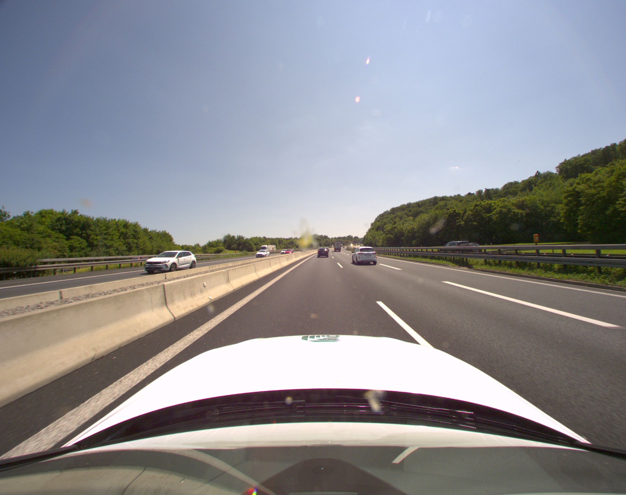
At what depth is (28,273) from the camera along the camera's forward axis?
626 inches

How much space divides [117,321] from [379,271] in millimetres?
13074

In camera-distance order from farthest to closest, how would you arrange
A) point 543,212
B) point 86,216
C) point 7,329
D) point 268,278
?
point 543,212, point 86,216, point 268,278, point 7,329

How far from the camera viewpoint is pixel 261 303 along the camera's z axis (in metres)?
6.39

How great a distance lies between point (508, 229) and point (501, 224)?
2.83 meters

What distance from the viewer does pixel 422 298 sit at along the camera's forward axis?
279 inches

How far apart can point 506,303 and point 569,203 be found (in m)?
53.3

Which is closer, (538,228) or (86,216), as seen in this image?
(86,216)

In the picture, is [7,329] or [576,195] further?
[576,195]

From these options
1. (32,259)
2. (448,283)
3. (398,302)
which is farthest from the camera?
(32,259)

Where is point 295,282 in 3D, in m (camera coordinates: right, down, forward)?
(-0.97, 1.64, 10.63)

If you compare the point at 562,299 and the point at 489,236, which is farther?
the point at 489,236

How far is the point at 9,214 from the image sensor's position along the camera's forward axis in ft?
134

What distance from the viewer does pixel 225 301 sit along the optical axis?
6880 mm

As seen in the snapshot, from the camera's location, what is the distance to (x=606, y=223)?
33526mm

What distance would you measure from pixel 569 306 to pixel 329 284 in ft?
23.5

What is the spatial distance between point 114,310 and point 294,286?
615 cm

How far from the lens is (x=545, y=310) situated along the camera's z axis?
5.56m

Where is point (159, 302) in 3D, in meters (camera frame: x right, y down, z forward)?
(-3.29, 1.15, 4.88)

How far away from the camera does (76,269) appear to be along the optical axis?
19.8 meters

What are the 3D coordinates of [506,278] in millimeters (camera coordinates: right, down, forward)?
(9177, 1532, 11349)

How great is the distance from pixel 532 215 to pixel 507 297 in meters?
93.7

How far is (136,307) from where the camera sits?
4306 millimetres
